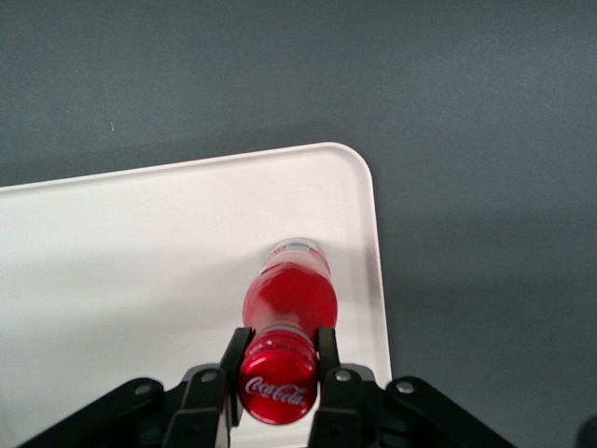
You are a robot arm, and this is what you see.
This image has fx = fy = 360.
Question: I'm wondering whether the red cap at <278, 369> is less wide than 1 centimetre.
a) Yes
b) No
Answer: b) No

